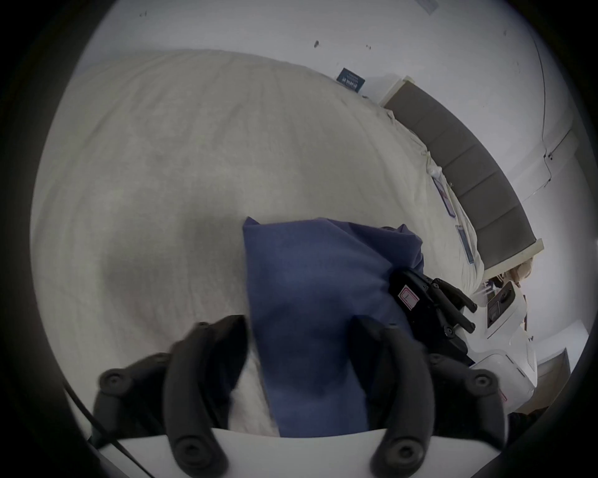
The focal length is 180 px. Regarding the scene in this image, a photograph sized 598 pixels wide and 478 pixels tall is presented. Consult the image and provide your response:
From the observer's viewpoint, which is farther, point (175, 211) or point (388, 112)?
point (388, 112)

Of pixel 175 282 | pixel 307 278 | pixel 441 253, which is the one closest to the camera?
pixel 175 282

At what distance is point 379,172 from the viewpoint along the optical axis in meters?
0.30

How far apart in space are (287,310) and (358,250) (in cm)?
8.9

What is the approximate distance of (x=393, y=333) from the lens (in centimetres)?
7.6

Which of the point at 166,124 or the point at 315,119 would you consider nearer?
the point at 166,124

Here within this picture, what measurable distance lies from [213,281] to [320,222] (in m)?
0.10

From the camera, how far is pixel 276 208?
16.2 centimetres

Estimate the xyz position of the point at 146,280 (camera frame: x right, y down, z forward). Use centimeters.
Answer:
(-10.5, 2.8, 8.9)

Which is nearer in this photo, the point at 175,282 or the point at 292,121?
the point at 175,282

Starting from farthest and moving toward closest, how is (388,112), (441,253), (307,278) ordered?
(388,112) → (441,253) → (307,278)

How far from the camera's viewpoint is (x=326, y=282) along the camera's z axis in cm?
14.2

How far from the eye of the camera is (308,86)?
0.41 meters

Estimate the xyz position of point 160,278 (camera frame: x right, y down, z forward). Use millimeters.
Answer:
(-95, 27, 95)

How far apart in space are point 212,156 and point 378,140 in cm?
44.0

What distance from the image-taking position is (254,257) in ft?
0.43

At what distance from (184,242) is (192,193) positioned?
0.150 ft

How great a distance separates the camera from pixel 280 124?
22.7cm

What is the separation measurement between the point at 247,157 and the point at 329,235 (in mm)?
120

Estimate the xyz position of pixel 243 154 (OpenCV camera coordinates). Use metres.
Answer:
(-0.061, -0.092, 0.172)

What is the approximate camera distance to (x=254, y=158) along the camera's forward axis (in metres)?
0.18

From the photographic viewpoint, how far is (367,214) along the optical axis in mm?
227
